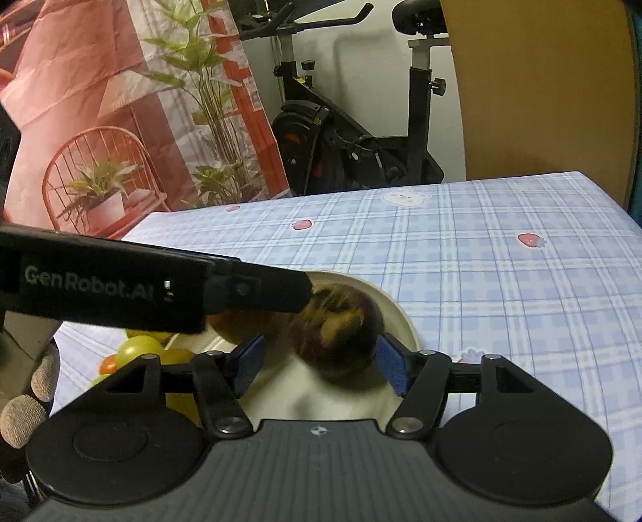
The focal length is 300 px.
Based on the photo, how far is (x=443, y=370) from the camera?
81 millimetres

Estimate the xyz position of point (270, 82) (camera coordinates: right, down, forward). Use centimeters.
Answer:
(-24.2, -93.2, 133.9)

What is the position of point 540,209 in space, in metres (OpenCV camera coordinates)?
(0.257, -0.061, 0.270)

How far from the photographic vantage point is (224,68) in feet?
3.03

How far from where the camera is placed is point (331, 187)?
1263 mm

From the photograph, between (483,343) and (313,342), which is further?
(483,343)

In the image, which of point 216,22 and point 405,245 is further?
point 216,22

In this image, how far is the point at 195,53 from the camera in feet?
2.70

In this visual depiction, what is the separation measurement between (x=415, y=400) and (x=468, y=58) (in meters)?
0.50

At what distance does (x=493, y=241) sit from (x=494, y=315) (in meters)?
0.09

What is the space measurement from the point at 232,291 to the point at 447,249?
0.746ft

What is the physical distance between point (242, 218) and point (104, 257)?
0.40 meters

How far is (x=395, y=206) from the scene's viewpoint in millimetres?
357

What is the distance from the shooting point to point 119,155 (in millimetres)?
785

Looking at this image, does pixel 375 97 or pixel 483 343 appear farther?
pixel 375 97

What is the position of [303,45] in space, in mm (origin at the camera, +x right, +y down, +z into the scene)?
(-64, -1070, 1194)

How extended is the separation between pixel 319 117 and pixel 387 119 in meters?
0.34

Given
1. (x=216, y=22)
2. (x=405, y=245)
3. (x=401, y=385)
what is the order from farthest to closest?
(x=216, y=22)
(x=405, y=245)
(x=401, y=385)

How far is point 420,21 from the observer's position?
52.9cm

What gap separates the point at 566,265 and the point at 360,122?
1.27m

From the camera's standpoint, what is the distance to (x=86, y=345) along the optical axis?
298 mm

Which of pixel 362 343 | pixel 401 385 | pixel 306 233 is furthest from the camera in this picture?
pixel 306 233

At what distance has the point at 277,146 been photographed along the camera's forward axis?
119.2 centimetres
